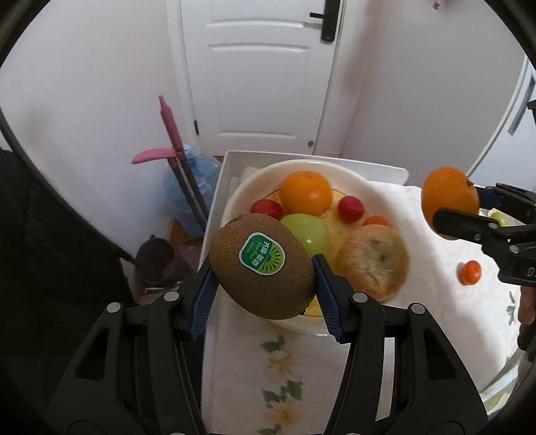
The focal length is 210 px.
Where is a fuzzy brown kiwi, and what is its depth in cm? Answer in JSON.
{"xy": [261, 268], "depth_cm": 9.2}
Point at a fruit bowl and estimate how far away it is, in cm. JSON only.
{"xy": [235, 204], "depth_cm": 20.6}
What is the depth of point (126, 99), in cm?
53.3
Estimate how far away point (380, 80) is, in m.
0.705
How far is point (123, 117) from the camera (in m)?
0.543
